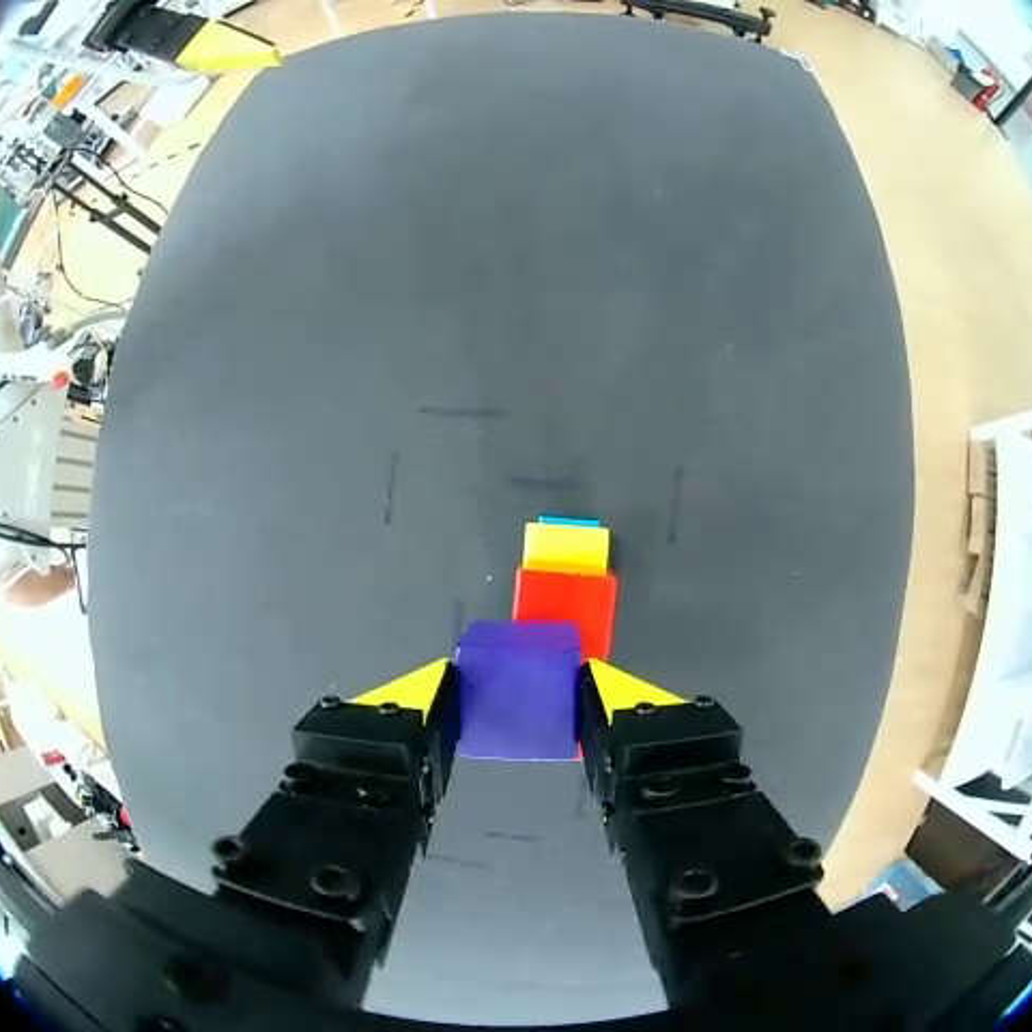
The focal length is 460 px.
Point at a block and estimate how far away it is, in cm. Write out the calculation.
Pixel: (579, 600)
Edge pixels: (515, 610), (613, 618)
Size in pixels = sqrt((613 - 515)**2 + (618 - 610)**2) = 98 px
Real size ~ 2.9 cm
Distance from the camera = focal length * real size / size in pixels = 460 * 2.9 / 98 = 13.6 cm
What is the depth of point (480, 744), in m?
0.10
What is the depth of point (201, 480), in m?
0.27
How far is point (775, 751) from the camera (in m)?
0.23
